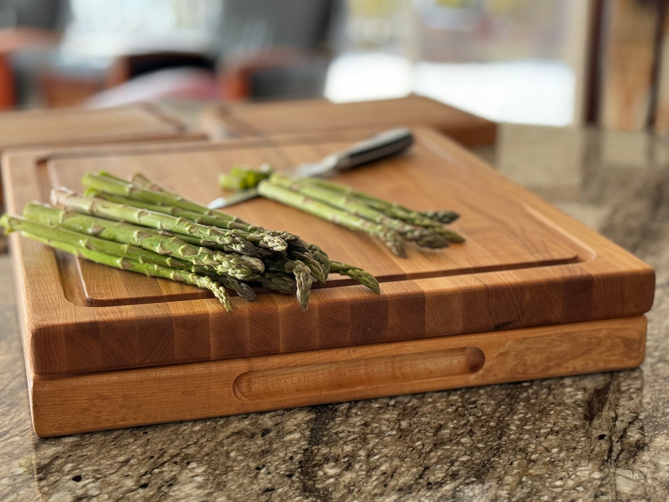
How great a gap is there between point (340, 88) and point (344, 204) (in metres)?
6.13

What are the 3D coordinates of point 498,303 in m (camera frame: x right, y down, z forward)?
(0.18, 0.06, 0.86)

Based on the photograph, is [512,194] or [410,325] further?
[512,194]

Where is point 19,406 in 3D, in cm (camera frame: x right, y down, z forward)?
(-33, 16, 84)

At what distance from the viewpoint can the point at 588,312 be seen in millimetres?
883

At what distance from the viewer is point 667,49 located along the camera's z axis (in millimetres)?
2465

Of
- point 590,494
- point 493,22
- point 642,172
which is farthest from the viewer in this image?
point 493,22

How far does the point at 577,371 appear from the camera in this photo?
896mm

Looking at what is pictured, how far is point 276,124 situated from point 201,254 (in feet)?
3.29

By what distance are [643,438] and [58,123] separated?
1.39m

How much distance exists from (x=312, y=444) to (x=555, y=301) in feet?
1.01

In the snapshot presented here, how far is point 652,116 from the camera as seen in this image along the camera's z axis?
8.24 feet

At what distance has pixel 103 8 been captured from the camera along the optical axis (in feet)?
23.0

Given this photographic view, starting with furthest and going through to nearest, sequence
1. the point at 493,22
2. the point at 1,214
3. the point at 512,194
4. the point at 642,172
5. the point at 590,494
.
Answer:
the point at 493,22, the point at 642,172, the point at 1,214, the point at 512,194, the point at 590,494

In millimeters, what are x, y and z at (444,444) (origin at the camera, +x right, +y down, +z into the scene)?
(106, 187, 771)

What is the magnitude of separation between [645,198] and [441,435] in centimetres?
101

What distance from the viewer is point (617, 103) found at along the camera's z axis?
2.60 metres

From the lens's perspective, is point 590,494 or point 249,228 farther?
point 249,228

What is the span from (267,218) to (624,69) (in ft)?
6.14

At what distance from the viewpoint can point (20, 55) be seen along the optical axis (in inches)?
196

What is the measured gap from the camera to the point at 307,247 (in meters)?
0.84

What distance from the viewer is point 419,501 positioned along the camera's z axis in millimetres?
686

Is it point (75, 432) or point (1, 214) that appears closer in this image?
point (75, 432)
